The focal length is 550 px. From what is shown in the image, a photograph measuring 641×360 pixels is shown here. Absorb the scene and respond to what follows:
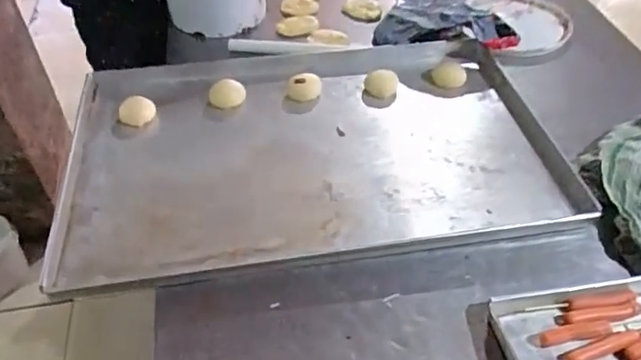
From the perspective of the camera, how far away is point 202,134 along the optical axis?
90.3cm

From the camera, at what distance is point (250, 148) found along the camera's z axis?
86.5 cm

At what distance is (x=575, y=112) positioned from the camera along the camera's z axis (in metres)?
1.027

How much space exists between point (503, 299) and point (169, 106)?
625 mm

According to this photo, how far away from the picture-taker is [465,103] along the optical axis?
0.944 meters

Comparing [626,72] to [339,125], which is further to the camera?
[626,72]

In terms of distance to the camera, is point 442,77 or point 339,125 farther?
point 442,77

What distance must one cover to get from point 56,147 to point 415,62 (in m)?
1.290

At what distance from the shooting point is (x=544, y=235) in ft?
2.435

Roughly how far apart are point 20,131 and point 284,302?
1.357 m

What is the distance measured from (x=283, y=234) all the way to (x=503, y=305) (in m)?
0.294

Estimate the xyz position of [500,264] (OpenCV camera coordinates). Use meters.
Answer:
(0.234, 0.109, 0.714)

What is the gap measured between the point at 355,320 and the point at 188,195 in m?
0.301

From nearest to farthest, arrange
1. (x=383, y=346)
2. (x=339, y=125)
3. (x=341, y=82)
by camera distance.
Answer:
(x=383, y=346)
(x=339, y=125)
(x=341, y=82)

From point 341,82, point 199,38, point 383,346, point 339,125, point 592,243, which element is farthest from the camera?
point 199,38

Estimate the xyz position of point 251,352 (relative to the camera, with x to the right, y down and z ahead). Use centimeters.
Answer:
(-7.7, 19.4, 61.8)

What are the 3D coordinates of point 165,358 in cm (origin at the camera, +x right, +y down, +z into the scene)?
(-16.9, 19.5, 59.8)

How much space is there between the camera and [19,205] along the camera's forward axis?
5.624 ft

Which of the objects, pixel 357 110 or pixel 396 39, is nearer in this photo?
pixel 357 110

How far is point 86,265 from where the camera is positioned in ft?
2.320

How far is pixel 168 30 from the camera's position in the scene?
1.132 metres

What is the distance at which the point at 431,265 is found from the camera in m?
0.708

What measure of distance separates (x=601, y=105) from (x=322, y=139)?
1.771ft
